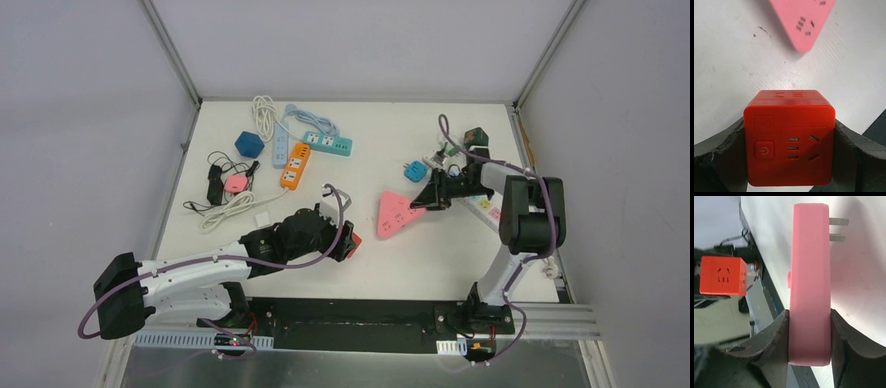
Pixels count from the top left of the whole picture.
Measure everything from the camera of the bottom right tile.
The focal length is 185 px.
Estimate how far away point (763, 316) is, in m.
0.708
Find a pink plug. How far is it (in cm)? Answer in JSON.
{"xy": [810, 272], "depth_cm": 13.0}
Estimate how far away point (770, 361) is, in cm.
7.1
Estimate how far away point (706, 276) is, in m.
0.285
